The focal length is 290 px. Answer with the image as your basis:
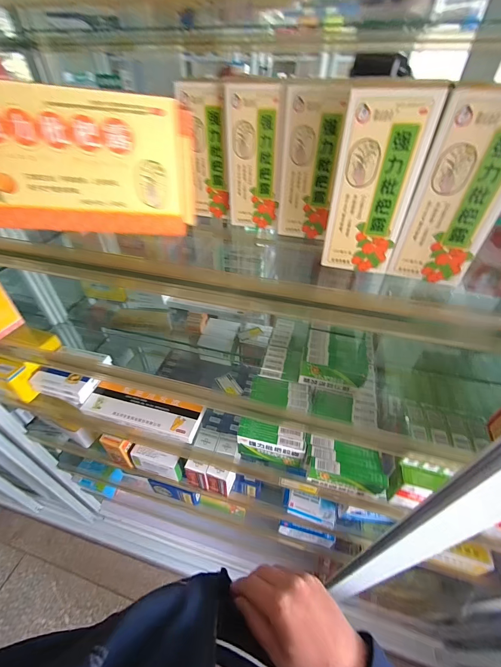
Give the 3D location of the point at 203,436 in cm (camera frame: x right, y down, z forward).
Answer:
(-11.6, 25.5, 70.7)

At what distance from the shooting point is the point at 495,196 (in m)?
0.23

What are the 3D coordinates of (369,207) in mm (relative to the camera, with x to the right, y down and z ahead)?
(109, -116, 263)

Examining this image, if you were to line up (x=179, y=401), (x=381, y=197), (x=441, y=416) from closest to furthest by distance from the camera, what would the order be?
(x=381, y=197)
(x=441, y=416)
(x=179, y=401)

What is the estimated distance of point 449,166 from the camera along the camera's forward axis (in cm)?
22.6

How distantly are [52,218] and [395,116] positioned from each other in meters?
0.28

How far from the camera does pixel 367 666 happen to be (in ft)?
0.87

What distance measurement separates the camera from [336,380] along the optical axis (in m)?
0.57

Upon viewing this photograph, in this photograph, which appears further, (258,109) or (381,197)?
(258,109)

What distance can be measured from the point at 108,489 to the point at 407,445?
1013mm

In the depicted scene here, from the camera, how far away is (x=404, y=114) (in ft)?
0.71

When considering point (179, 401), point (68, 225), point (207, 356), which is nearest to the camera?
point (68, 225)

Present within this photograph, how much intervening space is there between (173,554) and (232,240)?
1482 mm

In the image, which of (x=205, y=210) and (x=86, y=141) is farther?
(x=205, y=210)

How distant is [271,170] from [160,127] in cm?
17.4

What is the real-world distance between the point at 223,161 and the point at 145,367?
1.15 m

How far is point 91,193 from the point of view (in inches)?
8.53

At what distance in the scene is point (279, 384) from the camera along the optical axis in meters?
0.60

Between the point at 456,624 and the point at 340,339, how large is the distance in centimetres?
108.9

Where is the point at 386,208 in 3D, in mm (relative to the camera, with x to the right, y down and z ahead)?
(123, -113, 260)

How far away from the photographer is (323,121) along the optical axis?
0.943ft

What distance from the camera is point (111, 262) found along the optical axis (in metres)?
0.93

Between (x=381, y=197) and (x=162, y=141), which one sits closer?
(x=162, y=141)
